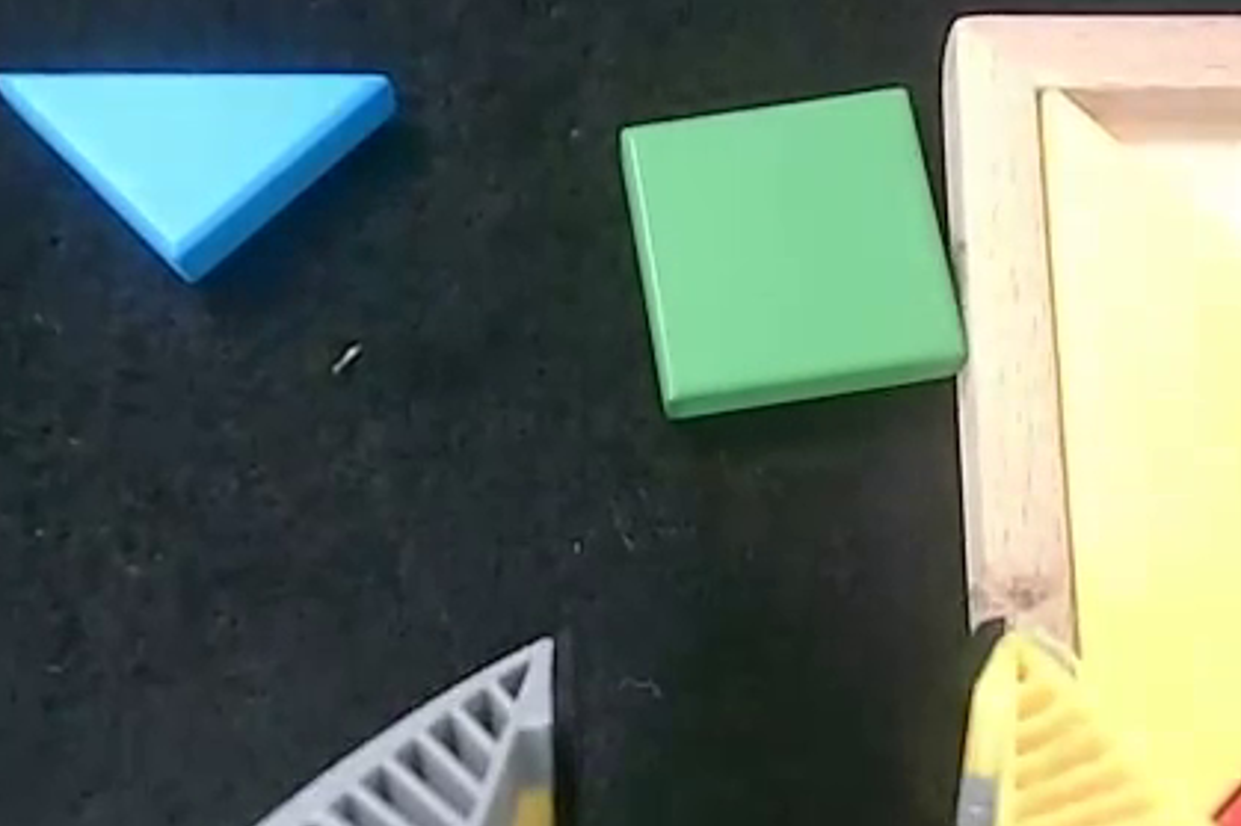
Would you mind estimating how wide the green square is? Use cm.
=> 3.5 centimetres.
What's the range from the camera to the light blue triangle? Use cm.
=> 15.9 centimetres.
